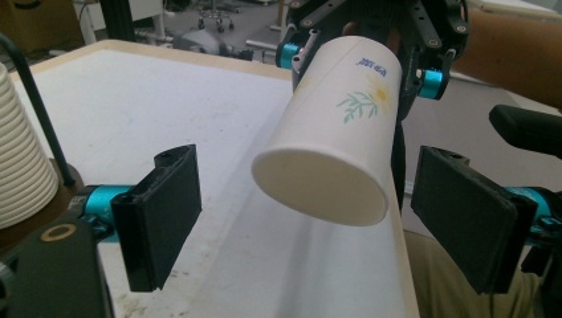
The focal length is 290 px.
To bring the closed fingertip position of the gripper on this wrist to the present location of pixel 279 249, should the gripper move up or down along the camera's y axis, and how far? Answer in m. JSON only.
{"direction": "down", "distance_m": 0.063}

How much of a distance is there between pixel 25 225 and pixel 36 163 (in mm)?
45

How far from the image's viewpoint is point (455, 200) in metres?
0.081

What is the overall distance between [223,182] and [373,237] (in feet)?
0.479

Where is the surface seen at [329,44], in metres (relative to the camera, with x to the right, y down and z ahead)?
(0.026, -0.061, 0.153)

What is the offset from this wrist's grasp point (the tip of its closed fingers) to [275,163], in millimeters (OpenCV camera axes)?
(-12, -6, 3)

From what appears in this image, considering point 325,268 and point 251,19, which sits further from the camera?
point 251,19

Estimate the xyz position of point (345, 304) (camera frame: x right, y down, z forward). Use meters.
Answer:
(0.044, 0.099, 0.195)

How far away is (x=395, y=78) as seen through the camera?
0.469ft

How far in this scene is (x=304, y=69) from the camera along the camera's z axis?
0.169 m

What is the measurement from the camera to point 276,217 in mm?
250

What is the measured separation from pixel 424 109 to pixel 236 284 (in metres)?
2.188

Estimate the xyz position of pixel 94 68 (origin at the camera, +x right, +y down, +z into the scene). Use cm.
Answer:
(-30.1, -14.7, 46.1)

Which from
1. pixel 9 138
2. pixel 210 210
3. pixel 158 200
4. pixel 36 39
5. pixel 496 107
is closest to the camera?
pixel 158 200

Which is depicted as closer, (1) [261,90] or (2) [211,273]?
(2) [211,273]

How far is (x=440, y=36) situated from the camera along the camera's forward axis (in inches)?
7.00

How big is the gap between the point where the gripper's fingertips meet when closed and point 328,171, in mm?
9

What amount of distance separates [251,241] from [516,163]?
1907mm

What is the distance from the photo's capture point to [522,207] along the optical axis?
0.063 metres

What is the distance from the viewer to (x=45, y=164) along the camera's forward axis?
220mm

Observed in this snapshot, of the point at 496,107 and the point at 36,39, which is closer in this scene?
the point at 496,107

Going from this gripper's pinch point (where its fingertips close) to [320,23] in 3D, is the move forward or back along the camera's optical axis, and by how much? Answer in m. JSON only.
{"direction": "forward", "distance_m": 0.070}

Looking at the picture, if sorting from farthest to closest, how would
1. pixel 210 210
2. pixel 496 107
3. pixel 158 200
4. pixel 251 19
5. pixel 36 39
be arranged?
pixel 251 19
pixel 36 39
pixel 496 107
pixel 210 210
pixel 158 200

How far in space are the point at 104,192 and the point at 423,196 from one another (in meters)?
0.098

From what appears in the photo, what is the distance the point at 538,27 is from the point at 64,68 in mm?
617

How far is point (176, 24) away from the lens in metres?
3.108

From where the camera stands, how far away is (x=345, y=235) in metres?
0.243
